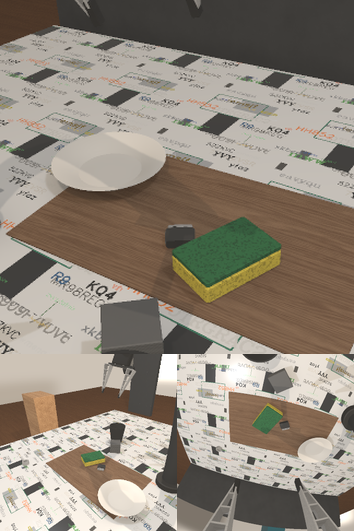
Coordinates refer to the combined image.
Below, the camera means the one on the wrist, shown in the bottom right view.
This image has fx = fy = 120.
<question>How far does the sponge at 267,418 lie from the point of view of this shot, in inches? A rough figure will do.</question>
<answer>about 14 in</answer>
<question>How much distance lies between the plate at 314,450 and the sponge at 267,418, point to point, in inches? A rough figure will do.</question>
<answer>about 9 in</answer>
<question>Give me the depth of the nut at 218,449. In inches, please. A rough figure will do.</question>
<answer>about 20 in</answer>
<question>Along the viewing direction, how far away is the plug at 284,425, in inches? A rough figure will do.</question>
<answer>about 15 in</answer>
